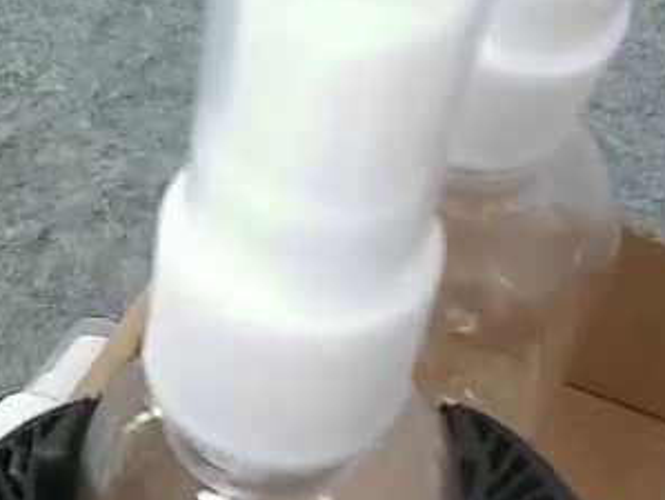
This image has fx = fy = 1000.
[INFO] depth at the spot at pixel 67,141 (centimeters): 25.2
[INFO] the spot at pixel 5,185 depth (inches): 9.5
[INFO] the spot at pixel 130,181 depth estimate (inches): 9.7
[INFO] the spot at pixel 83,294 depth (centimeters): 22.5
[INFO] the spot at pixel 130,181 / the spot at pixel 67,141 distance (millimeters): 21
